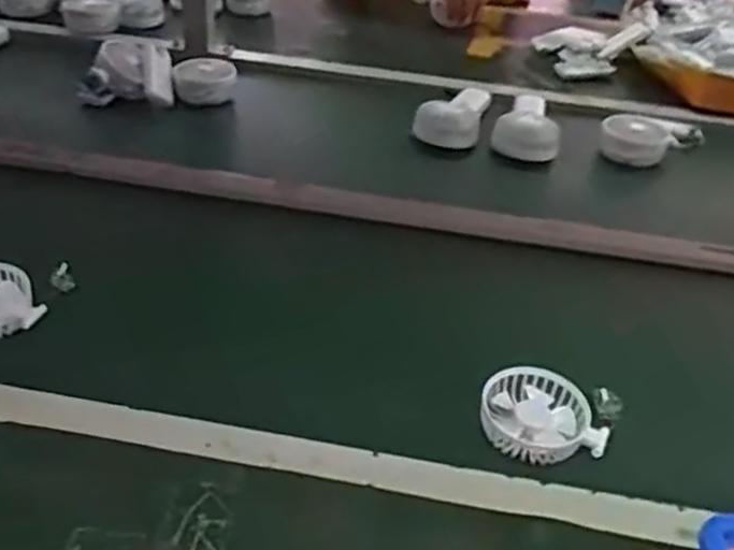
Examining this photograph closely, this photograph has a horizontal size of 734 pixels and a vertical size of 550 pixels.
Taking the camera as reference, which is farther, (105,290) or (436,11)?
(436,11)

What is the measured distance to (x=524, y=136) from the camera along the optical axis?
1.054 meters

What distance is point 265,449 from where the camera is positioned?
24.92 inches

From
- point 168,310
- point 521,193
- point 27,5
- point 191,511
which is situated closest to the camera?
point 191,511

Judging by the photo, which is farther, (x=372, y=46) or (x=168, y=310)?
(x=372, y=46)

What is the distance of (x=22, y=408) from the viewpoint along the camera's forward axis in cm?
65.0

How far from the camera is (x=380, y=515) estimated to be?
0.589 m

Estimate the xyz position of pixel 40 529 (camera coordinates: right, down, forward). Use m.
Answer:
(-0.231, 0.179, 0.563)

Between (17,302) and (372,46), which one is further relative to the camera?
(372,46)

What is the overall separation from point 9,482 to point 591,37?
1.161m

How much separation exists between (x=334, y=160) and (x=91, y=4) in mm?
513

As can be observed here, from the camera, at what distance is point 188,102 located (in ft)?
3.764

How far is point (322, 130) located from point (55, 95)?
0.397 metres

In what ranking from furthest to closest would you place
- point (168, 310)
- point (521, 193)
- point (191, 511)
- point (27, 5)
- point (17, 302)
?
point (27, 5), point (521, 193), point (168, 310), point (17, 302), point (191, 511)

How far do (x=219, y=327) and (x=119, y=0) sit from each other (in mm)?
693

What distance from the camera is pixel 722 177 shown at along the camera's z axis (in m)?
1.081

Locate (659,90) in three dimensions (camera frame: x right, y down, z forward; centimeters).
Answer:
(42.9, -27.1, 119.5)

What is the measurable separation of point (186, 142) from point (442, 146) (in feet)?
1.209

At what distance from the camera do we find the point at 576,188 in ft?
3.547

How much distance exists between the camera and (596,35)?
1.378 meters

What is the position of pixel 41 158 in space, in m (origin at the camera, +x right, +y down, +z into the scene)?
(-0.398, -0.143, 0.976)

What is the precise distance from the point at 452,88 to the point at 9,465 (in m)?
0.836

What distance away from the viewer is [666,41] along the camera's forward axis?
132.8 cm
